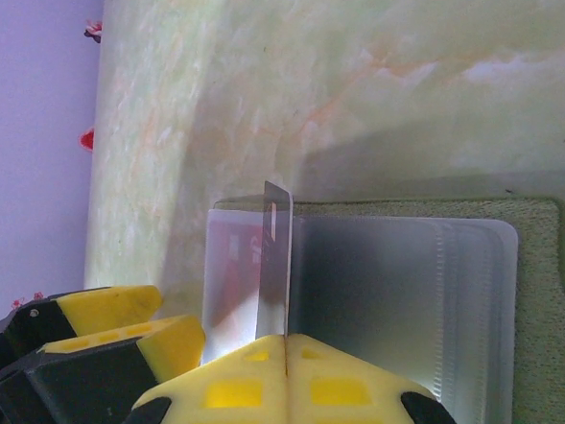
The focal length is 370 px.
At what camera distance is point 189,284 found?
0.227 meters

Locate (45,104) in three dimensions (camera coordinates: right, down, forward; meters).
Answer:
(-0.360, -0.164, 0.556)

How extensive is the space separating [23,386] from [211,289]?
8.3 centimetres

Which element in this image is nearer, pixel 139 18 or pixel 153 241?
pixel 153 241

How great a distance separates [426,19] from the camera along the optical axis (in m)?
0.105

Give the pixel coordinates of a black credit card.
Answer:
(278, 256)

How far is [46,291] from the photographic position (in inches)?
22.36

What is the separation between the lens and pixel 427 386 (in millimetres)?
95

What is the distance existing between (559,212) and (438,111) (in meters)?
0.039

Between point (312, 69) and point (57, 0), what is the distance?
0.607 metres

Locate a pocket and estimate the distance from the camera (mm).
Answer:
(239, 267), 167 mm

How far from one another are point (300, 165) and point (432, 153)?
0.056m

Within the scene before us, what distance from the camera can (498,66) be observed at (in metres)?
0.089

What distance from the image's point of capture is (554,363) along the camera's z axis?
0.077 meters

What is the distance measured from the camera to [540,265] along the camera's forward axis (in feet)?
0.263

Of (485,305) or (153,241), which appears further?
(153,241)

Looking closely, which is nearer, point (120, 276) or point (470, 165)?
point (470, 165)

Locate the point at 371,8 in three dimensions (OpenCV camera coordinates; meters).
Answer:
(0.029, -0.067, 0.122)

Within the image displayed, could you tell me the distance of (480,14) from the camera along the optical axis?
9.3 cm
